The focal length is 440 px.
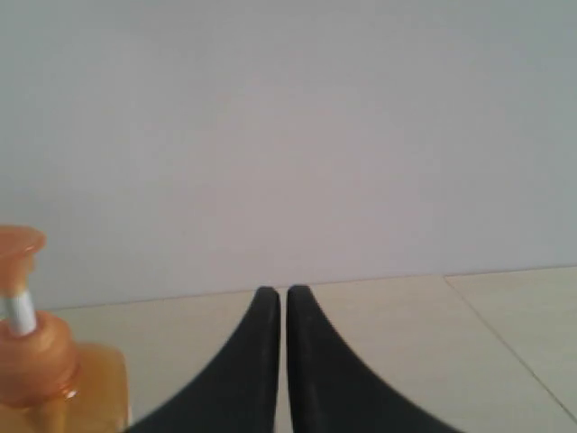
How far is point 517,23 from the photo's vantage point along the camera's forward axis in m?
0.527

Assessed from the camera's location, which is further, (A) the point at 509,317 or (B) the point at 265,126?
(A) the point at 509,317

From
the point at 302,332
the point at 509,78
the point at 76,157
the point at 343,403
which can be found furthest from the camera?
the point at 509,78

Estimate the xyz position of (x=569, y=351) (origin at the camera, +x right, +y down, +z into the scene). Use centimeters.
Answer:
(34.4, 18.7, 54.7)

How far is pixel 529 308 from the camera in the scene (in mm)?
625

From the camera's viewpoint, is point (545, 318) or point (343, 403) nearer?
point (343, 403)

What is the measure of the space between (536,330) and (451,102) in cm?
31.5

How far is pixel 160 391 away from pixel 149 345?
0.240ft

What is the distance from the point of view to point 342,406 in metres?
0.066

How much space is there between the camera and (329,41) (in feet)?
1.624

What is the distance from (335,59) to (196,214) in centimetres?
24.8

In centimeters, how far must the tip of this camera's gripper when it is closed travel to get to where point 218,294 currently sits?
51.0

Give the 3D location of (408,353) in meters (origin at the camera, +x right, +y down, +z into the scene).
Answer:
(0.147, 0.187, 0.539)

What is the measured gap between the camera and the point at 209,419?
0.062 meters

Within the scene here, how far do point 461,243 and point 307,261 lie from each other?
0.230 meters

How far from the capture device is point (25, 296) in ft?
0.624

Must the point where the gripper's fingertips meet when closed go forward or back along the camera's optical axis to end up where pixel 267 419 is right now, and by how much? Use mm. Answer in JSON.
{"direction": "back", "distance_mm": 58}

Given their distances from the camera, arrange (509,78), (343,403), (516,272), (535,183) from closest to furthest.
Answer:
(343,403) → (509,78) → (535,183) → (516,272)

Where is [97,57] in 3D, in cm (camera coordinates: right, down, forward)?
(-19.2, -14.3, 45.5)

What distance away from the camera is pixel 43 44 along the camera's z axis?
0.441 meters

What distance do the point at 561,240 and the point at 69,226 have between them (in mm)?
695

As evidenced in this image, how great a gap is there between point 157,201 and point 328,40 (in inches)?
10.76

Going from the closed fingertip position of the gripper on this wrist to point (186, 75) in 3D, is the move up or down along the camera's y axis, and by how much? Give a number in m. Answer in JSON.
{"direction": "up", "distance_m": 0.164}

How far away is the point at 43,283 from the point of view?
552 millimetres

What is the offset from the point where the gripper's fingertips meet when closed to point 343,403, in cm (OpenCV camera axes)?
(0.9, -0.1, -5.4)

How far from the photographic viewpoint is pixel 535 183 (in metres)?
0.632

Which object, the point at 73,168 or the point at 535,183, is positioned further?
the point at 535,183
